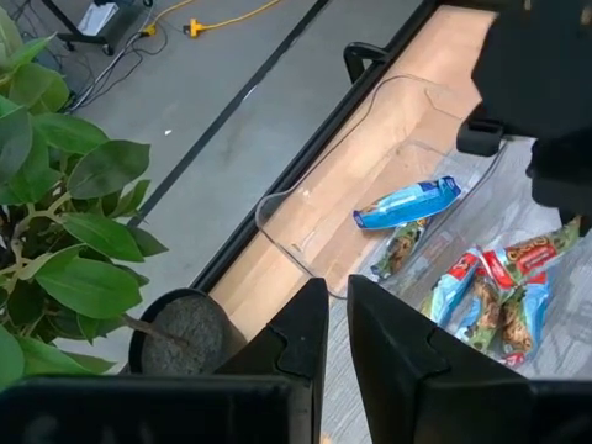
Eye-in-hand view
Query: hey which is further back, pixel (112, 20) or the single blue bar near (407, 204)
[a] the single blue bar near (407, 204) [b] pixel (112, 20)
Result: b
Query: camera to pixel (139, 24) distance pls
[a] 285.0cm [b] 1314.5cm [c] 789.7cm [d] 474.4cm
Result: a
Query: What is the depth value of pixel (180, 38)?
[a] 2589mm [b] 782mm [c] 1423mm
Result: a
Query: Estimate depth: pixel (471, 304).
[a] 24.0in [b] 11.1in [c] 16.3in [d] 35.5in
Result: c
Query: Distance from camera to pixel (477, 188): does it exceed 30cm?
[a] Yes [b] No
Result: a
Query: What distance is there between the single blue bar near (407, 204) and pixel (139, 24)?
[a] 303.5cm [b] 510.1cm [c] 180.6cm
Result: a
